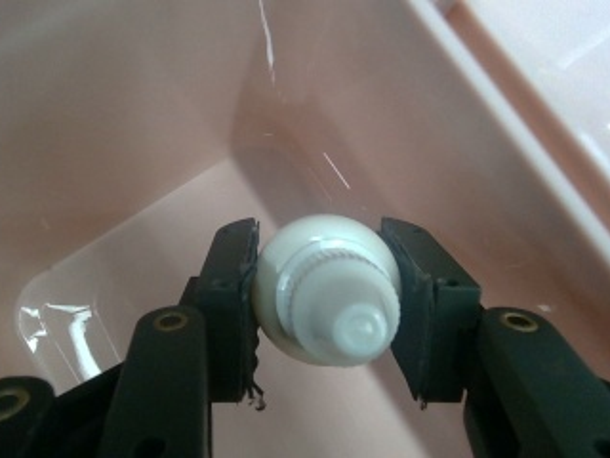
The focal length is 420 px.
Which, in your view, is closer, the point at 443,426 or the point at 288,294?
the point at 288,294

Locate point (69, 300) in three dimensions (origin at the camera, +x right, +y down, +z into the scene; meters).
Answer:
(-0.103, 0.031, 0.176)

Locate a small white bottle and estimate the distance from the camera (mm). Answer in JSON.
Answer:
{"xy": [328, 287], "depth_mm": 76}

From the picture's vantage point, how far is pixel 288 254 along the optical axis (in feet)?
0.28

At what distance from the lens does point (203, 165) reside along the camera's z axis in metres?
0.18

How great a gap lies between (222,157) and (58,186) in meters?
0.07

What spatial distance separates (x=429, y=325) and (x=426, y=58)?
0.05 m

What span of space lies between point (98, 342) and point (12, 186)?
8.7 centimetres

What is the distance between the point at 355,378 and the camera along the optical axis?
182mm

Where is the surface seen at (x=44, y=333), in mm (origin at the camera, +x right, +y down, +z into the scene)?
(-113, 45, 173)

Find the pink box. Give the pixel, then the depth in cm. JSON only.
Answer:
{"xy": [71, 144], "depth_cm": 11.4}

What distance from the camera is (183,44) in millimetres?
106

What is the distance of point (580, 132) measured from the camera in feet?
0.70

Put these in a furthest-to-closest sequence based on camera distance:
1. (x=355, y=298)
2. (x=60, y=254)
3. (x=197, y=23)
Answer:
(x=60, y=254), (x=197, y=23), (x=355, y=298)

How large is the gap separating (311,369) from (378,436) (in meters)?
0.04

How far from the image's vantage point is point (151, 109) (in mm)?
123

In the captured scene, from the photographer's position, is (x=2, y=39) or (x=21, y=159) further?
(x=21, y=159)

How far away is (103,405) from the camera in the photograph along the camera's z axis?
64 mm

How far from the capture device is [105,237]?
0.594 feet
